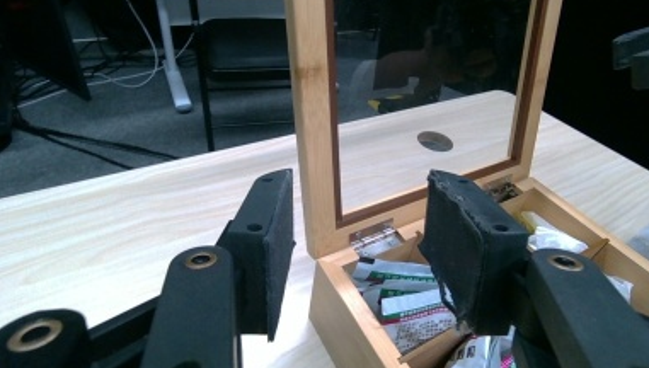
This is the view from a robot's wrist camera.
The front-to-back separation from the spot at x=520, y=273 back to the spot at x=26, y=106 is 1.50 m.
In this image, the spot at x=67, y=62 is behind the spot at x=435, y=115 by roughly 1.07 m.
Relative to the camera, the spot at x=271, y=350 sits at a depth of 0.27 m.
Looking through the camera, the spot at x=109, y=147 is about 1.42 m away.
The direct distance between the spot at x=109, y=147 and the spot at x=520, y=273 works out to 1.60 m.
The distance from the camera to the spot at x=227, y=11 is 1.50 m.
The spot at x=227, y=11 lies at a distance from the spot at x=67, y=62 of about 0.62 m.
